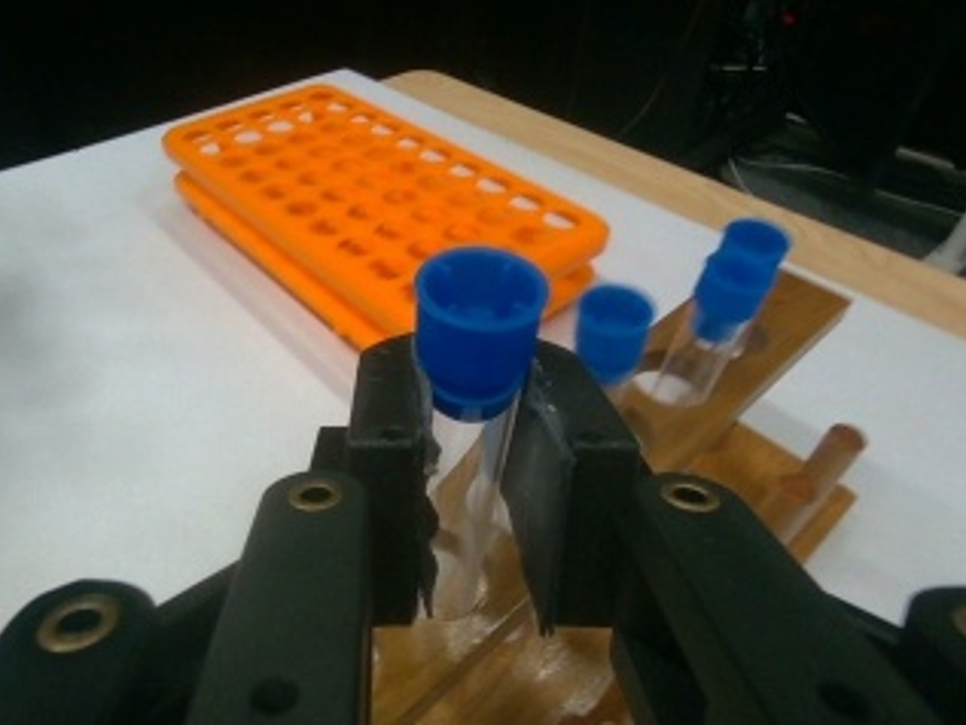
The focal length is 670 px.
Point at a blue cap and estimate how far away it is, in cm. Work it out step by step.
Location: (483, 287)
Opposite edges: (481, 248), (481, 418)
Size in the image = 418 − 248 = 170 px
Physical size ≈ 1.9 cm
Distance = focal length × physical size / size in the image = 670 × 1.9 / 170 = 7.5 cm
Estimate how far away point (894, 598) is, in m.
0.224
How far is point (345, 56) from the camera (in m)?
1.429
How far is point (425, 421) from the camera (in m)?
0.075
